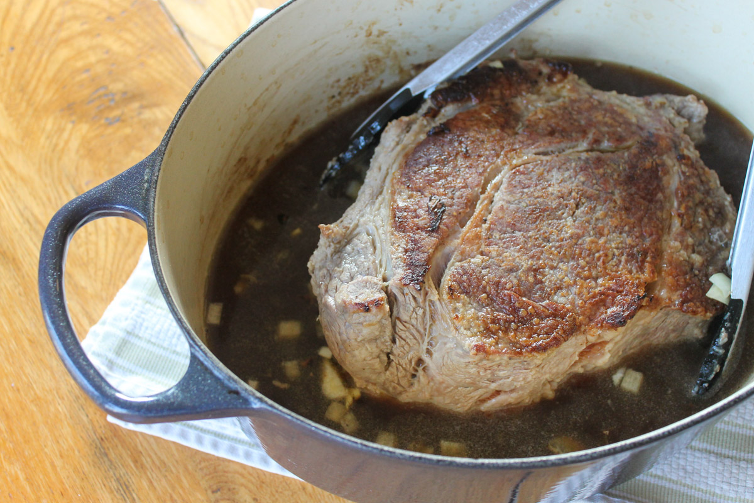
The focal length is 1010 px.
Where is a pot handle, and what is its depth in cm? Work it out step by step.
Pixel: (200, 370)
Edge pixels: (68, 203), (180, 420)
Size in pixels = √((180 - 68)² + (420 - 203)²) = 244 px
Physical size ≈ 10.5 cm
Distance = focal length × physical size / size in pixels = 1010 × 10.5 / 244 = 43.5 cm
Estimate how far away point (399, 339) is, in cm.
51.9
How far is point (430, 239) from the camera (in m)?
0.514
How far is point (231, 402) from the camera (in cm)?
43.1
